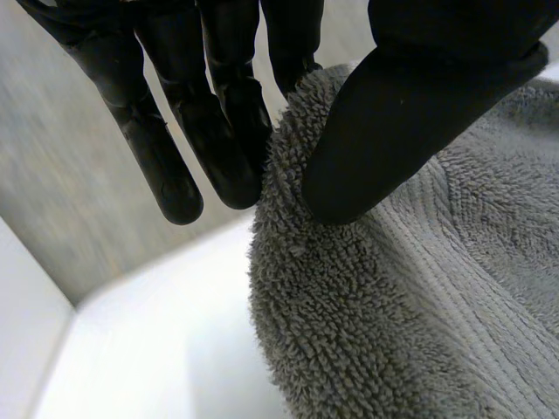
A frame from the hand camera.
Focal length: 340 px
Of the spot at pixel [203, 352] and the spot at pixel [46, 121], the one nearer the lens is the spot at pixel [203, 352].
The distance from the camera to the spot at pixel [182, 370] comes out to 36 cm.
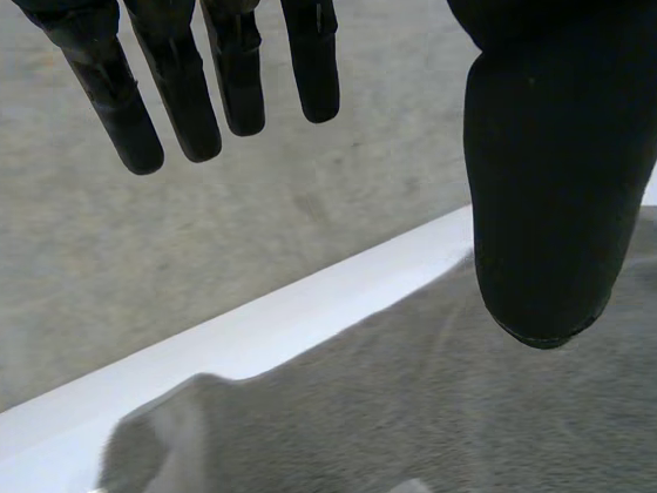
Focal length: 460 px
Of the spot at pixel [268, 322] and the spot at pixel [393, 251], the one nearer the lens is the spot at pixel [268, 322].
The distance from the camera to the spot at pixel [365, 35] comes out to 73 cm.
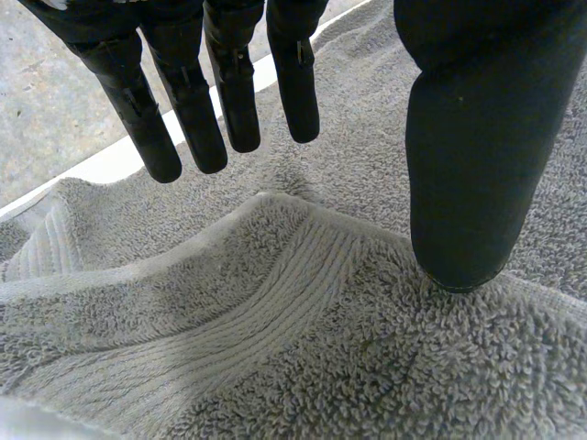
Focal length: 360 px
The distance from the camera to the spot at pixel [27, 191] comes out to 55 cm.
